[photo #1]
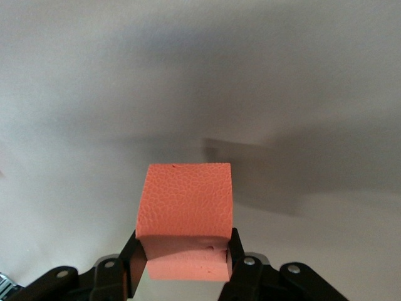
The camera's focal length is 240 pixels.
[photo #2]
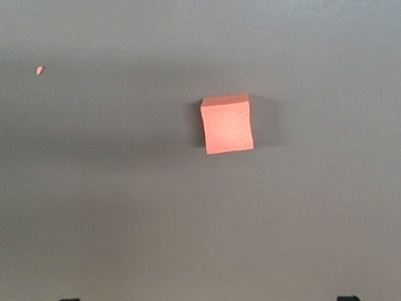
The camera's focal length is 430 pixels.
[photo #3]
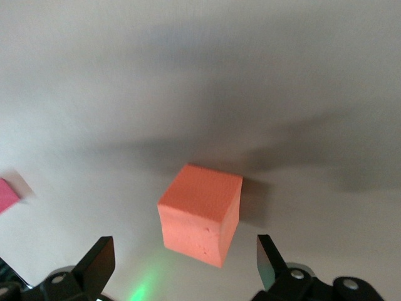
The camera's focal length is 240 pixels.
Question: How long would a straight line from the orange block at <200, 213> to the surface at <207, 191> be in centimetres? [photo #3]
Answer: About 2.7cm

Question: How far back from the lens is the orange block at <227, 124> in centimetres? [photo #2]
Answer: About 53.9cm

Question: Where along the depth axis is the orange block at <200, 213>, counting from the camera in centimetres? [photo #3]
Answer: About 19.3cm

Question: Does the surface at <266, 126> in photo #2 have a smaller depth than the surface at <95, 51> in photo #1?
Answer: No

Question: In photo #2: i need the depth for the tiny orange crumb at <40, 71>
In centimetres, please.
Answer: About 60.9cm

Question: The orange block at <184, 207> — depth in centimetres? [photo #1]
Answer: About 15.0cm

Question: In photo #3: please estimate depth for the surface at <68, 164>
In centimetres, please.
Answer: About 33.8cm

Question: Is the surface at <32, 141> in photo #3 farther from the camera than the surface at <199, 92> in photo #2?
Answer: No

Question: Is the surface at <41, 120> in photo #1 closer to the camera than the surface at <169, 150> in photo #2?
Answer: Yes

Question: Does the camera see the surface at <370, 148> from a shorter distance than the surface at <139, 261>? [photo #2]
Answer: Yes

